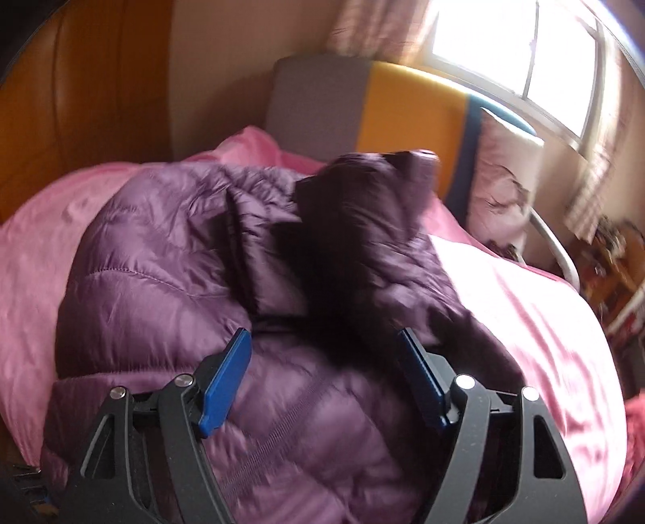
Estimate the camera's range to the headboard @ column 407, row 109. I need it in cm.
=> around 75.7 cm
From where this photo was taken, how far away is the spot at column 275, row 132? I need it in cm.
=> around 86.2 cm
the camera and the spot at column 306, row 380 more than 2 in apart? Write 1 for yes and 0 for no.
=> 1
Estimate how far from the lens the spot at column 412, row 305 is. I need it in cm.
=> around 15.0 cm
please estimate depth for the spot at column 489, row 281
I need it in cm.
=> around 33.8 cm
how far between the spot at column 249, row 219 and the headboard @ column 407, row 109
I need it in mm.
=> around 883 mm
